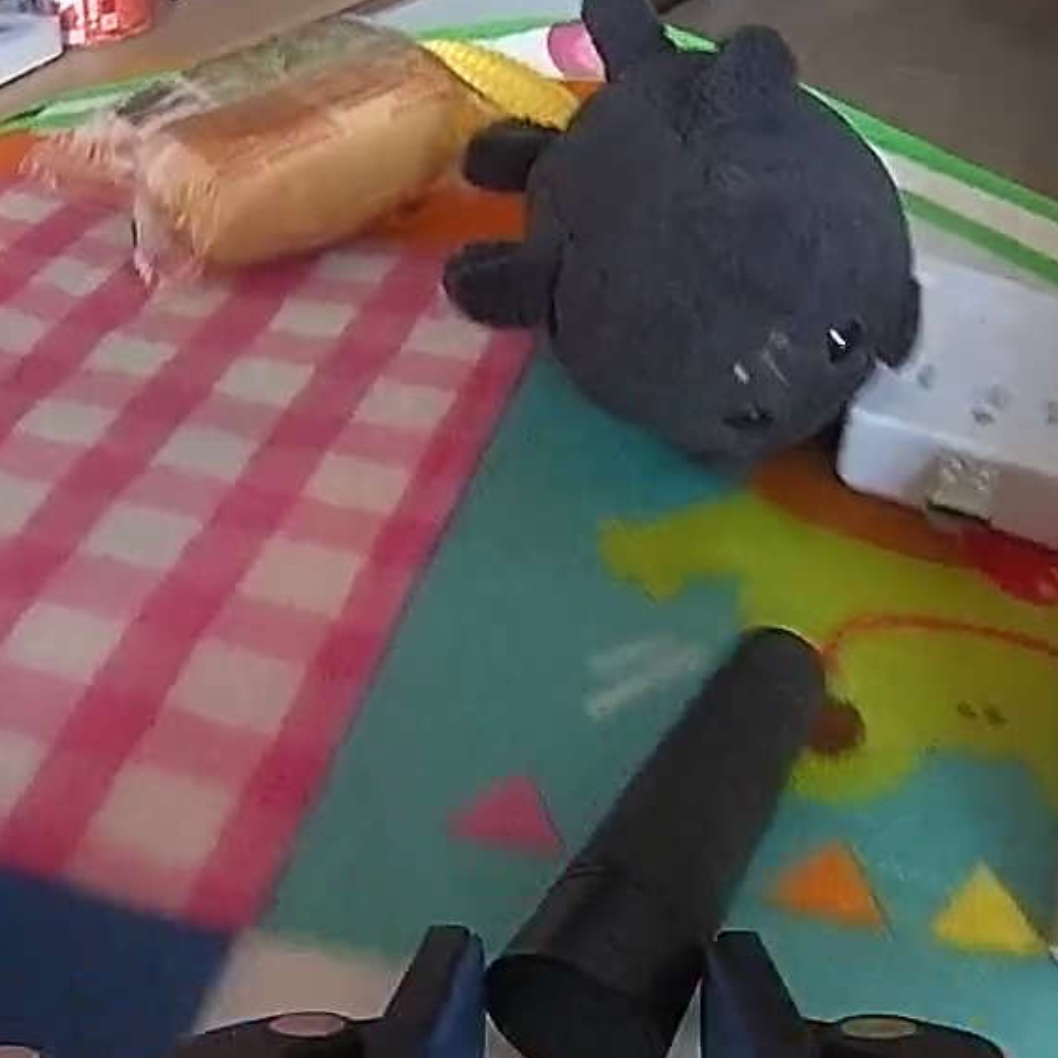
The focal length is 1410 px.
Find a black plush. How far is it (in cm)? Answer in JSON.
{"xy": [708, 264], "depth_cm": 22.8}
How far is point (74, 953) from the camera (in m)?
0.17
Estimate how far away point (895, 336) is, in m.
0.24
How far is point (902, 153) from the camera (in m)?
0.40
